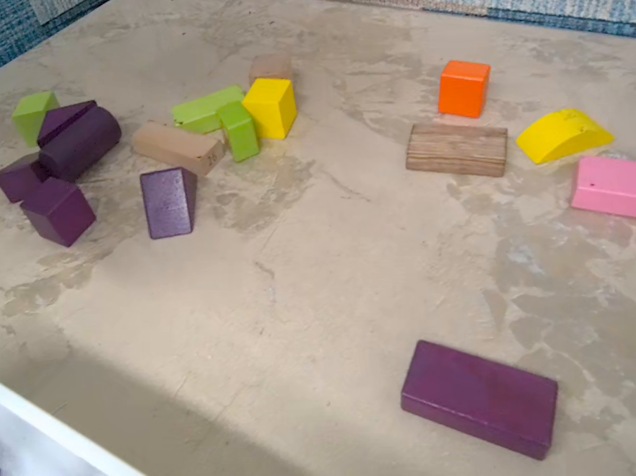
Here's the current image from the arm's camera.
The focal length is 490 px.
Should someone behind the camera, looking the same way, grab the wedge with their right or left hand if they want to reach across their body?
right
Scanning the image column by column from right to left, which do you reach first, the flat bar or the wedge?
the flat bar
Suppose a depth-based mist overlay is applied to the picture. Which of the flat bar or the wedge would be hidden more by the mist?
the wedge
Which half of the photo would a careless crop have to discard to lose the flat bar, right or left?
right
